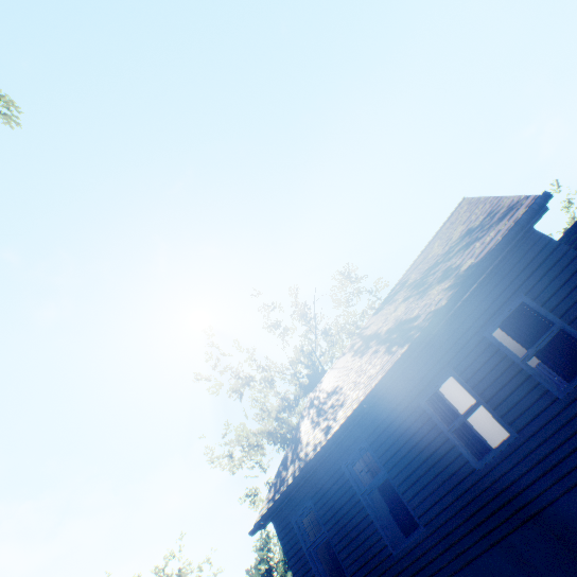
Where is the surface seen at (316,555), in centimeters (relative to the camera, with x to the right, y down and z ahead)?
(84, 761, 961)

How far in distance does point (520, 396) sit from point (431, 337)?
189 centimetres

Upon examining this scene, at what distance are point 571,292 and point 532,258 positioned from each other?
0.86 metres

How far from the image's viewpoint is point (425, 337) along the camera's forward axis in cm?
707

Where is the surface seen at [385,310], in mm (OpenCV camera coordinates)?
(3694, 833, 12612)

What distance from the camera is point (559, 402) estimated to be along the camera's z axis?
553 centimetres

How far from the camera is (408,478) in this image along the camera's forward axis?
23.6 ft

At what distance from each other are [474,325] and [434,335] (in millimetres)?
836

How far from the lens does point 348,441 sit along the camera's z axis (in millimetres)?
8489

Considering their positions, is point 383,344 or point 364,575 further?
point 383,344

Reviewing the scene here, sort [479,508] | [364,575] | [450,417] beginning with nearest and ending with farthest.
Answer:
[479,508] < [450,417] < [364,575]

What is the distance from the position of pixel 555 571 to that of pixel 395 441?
3.15m

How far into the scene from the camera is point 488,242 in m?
6.92

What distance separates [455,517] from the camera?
21.0 ft

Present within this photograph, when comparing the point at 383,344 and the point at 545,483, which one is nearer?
the point at 545,483

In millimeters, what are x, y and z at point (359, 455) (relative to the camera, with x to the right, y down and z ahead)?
(1854, 4325, 8678)

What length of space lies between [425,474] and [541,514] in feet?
6.58

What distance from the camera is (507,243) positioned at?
6.19 m

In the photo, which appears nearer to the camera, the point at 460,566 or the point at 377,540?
the point at 460,566

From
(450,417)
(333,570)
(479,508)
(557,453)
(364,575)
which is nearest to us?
(557,453)

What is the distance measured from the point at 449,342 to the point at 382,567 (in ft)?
16.9

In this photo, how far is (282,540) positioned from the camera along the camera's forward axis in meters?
9.55

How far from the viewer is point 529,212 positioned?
597 cm
